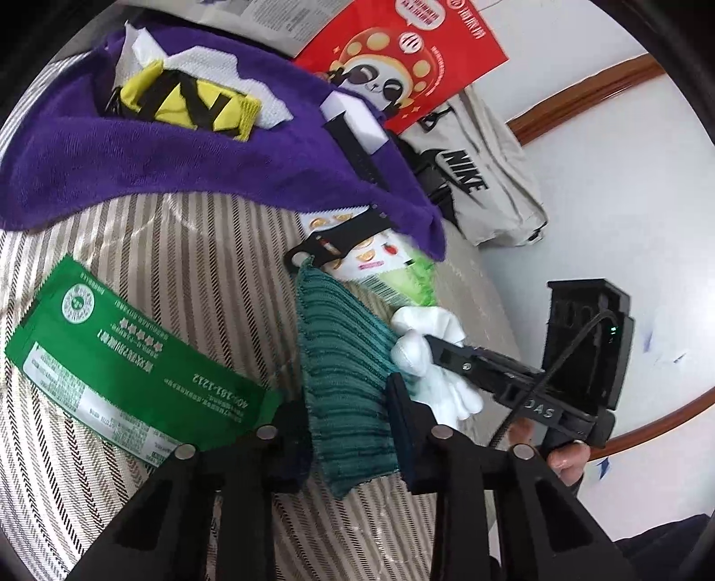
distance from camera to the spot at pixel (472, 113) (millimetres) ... 338
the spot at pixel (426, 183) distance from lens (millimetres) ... 397
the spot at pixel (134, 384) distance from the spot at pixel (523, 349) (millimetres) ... 737
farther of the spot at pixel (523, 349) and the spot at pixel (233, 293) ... spot at pixel (523, 349)
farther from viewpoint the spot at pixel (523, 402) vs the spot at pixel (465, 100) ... spot at pixel (465, 100)
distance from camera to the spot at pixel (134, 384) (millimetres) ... 79
